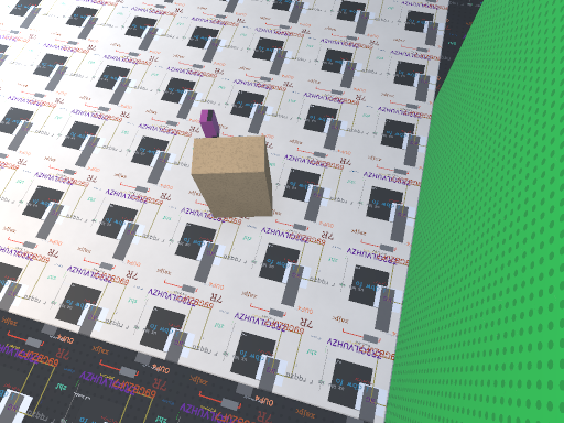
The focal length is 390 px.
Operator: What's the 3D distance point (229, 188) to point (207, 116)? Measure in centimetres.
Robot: Around 19.8 cm.
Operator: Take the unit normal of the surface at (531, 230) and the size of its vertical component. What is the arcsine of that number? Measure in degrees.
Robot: Around 0°.
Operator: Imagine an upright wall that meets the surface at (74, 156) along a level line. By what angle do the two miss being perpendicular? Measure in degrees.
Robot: Around 0°.
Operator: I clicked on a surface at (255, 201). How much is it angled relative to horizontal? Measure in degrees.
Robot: Around 90°.
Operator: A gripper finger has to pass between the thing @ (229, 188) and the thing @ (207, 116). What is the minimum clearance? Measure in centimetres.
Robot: Around 10.6 cm.
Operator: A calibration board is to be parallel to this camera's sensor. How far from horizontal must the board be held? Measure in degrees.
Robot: Around 23°.
